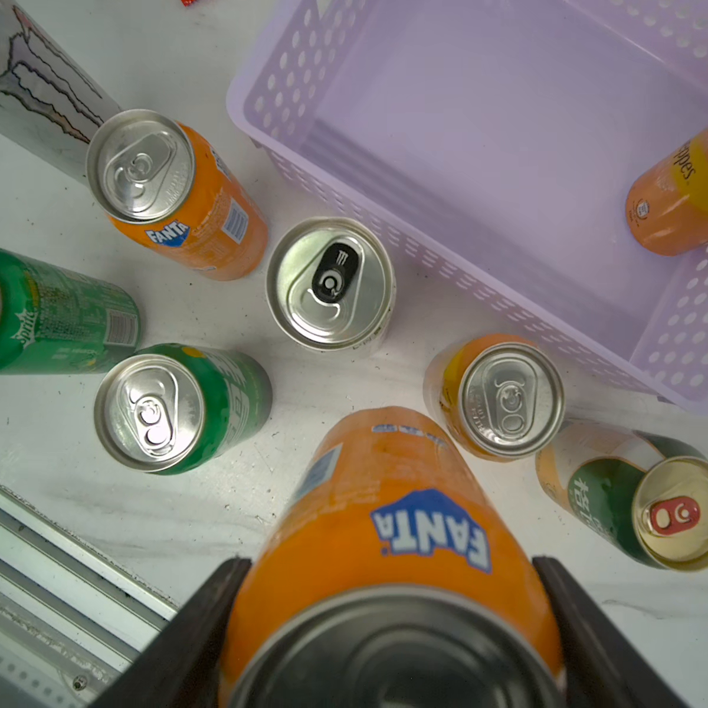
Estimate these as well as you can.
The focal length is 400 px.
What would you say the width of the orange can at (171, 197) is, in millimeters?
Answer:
62 mm
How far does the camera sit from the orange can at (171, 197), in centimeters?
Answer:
20.2 cm
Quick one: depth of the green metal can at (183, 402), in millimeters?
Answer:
200 mm
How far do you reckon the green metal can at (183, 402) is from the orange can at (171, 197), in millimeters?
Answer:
97 mm
